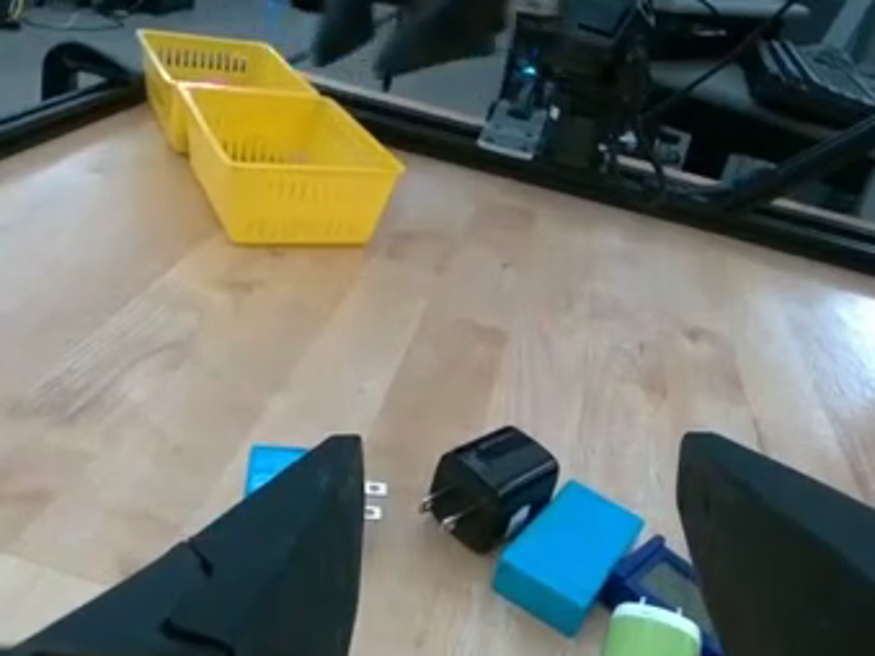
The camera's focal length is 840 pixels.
lateral/vertical alignment correction for the green charger near [654, 641]
Give it in cm.
Answer:
5.6 cm right, 12.8 cm down
What distance lies between the black charger near [499, 471] and the tips of the gripper in cm?
Answer:
20.9 cm
Would a 6 cm advance of the TCP along its approach vector fall short of the green charger near [654, 641]? Return a boolean.
Answer:
true
